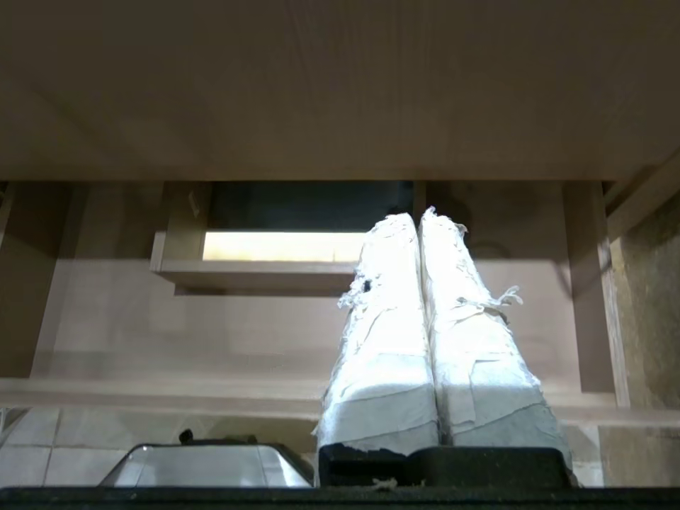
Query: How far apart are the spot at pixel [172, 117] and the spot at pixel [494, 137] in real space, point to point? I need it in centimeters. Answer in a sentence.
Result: The spot at pixel [494, 137] lies at a distance from the spot at pixel [172, 117] of about 36.3 cm.
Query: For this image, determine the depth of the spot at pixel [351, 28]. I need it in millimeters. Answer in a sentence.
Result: Along the camera's viewing axis, the spot at pixel [351, 28] is 377 mm out.
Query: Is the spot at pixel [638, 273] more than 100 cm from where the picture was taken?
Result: No.
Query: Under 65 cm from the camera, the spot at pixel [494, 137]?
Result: Yes.
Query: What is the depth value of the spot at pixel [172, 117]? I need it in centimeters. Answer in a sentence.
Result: The z-distance from the camera to the spot at pixel [172, 117] is 51.7 cm.
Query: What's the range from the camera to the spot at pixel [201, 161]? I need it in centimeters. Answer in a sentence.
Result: The camera sees the spot at pixel [201, 161] at a depth of 60.8 cm.
